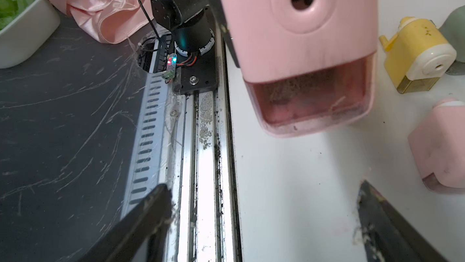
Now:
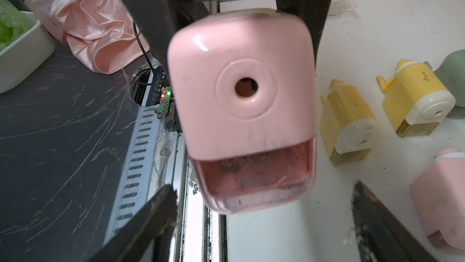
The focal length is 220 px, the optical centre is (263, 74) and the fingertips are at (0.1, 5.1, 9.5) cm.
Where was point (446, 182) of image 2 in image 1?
[441, 127]
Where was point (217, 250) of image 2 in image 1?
[227, 195]
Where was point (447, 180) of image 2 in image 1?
[442, 126]
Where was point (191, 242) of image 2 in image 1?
[204, 189]
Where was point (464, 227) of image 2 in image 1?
[456, 166]
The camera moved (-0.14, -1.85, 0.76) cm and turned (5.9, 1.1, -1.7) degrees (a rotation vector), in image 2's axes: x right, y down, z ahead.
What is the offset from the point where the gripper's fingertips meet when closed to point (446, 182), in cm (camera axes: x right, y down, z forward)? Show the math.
Same point in image 1: (441, 127)
Lens distortion: small, but non-square pixels can throw off triangulation
Depth: about 21.2 cm
Right of the camera: about 17.7 cm
Down from the camera: about 9.7 cm
Offset = (right, down, depth) - fingertips = (17.7, 9.7, 21.2) - (0.1, 5.1, 9.5) = (17.6, 4.6, 11.7) cm
Between the fingers? no
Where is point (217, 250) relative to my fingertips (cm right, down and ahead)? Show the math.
Same point in image 1: (227, 195)
Lens distortion: small, but non-square pixels can throw off triangulation
Depth: about 23.8 cm
Right of the camera: about -5.0 cm
Down from the camera: about 17.8 cm
Offset = (right, down, depth) - fingertips = (-5.0, 17.8, 23.8) - (0.1, 5.1, 9.5) = (-5.1, 12.7, 14.3) cm
Between the fingers? no
